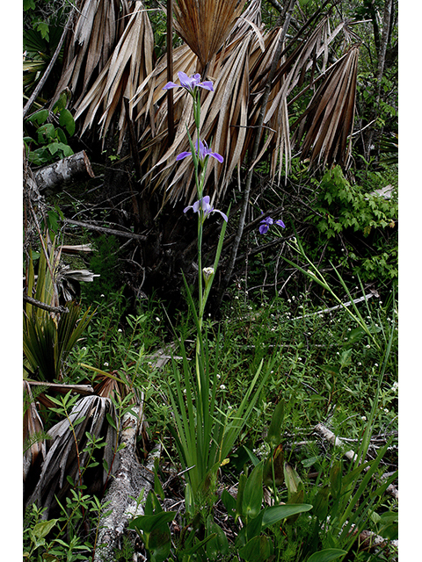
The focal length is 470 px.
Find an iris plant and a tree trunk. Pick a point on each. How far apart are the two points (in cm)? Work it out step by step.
Iris plant: pixel (199, 392), depth ≈ 118.7 cm
Tree trunk: pixel (123, 491), depth ≈ 126.3 cm
Offset in the image plane ≈ 35.1 cm
Depth offset = 126.3 - 118.7 = 7.6 cm
Straight-line distance = √(offset in the image plane² + depth offset²) = √(35.1² + 7.6²) = 35.9 cm
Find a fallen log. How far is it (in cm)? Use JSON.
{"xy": [348, 453], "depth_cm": 151.2}
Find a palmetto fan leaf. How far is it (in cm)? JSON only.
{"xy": [331, 114], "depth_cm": 222.2}
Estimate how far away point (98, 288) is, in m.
2.214
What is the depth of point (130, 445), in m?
1.389
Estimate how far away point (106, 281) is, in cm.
224.4
